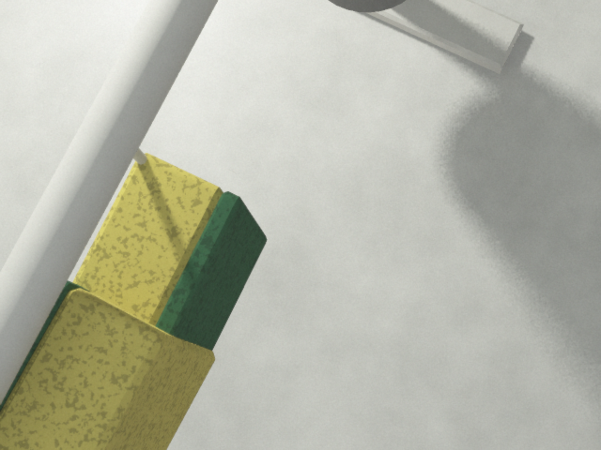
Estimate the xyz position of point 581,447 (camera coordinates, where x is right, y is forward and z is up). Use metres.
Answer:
(0.151, 0.563, -0.120)

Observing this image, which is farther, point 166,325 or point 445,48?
point 445,48

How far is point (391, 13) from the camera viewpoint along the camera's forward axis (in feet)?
1.960

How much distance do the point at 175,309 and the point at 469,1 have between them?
34.9 centimetres

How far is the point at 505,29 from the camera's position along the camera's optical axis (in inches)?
23.29

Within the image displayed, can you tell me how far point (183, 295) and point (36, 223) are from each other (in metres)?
0.055

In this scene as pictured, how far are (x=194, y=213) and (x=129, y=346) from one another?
0.050 metres

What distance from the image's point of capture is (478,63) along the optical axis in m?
0.598

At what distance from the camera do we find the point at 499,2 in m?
0.607

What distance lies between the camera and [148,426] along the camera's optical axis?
33.0 cm

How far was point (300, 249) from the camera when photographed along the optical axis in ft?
1.937

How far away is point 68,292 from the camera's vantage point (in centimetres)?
29.2

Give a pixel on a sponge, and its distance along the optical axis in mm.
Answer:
(174, 251), 315 mm

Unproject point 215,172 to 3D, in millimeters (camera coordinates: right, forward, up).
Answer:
(-49, 601, 30)

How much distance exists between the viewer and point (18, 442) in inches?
11.19

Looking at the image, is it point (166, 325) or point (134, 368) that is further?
point (166, 325)

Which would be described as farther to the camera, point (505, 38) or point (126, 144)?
point (505, 38)

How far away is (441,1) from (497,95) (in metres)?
0.062
